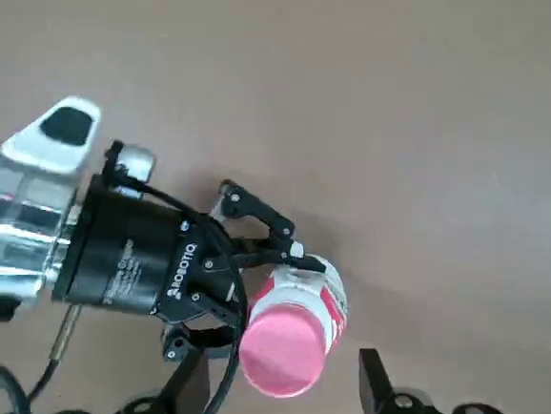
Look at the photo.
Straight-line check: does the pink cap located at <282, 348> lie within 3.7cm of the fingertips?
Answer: Yes
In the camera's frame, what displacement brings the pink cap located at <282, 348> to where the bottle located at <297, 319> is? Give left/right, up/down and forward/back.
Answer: Right: 0.7cm; up: 1.3cm; forward: 0.3cm
